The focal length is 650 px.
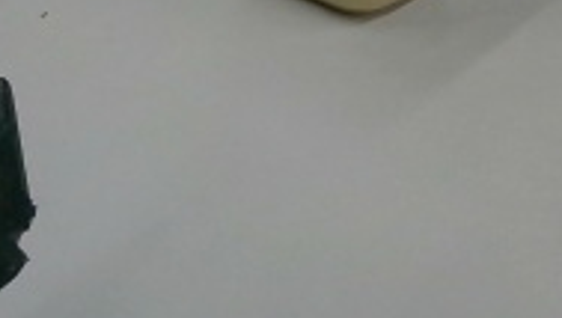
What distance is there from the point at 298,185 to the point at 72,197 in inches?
2.90

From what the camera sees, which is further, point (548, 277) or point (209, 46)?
point (209, 46)

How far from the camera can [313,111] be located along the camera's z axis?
25.1cm

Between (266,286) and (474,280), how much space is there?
0.06 meters

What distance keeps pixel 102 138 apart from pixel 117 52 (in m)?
0.06

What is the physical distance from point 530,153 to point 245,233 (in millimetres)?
115

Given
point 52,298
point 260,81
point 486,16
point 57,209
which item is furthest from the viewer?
point 486,16

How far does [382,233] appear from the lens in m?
0.20

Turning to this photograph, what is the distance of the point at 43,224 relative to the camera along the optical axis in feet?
0.65

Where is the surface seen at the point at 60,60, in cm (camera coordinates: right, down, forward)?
(-9.1, -4.1, 26.6)

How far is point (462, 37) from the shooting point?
11.98 inches

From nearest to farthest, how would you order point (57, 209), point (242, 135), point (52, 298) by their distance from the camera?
point (52, 298), point (57, 209), point (242, 135)

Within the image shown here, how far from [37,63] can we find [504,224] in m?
0.19

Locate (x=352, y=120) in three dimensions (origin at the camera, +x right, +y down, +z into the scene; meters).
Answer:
(0.027, -0.015, 0.249)

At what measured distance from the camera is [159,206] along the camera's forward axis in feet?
0.68

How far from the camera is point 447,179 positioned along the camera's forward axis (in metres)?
0.23

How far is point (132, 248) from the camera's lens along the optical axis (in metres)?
0.19

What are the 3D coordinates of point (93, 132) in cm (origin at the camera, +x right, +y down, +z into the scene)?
(-6.7, -1.0, 23.2)

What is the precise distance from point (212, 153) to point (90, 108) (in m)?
0.05

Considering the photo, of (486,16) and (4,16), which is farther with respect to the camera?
(486,16)

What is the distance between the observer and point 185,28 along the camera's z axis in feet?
0.96

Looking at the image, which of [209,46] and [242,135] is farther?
[209,46]

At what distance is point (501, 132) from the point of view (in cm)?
25.0
